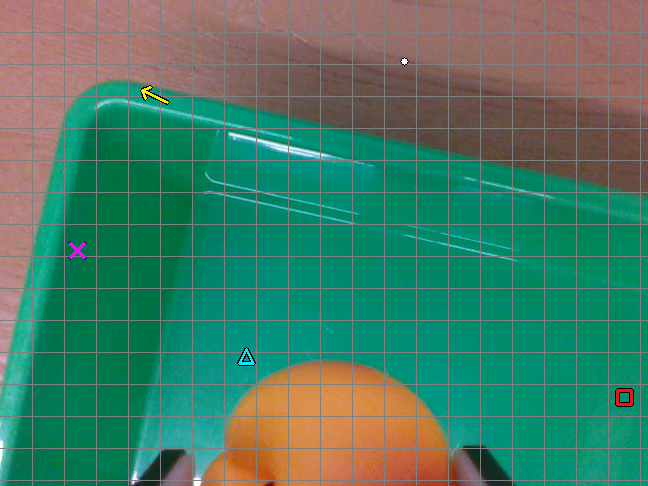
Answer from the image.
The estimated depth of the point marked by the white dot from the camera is 39.9 cm.
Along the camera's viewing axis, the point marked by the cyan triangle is 39.7 cm out.
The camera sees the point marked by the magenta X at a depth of 28.8 cm.
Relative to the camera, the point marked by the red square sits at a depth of 39.1 cm.
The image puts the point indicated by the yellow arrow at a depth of 26.9 cm.
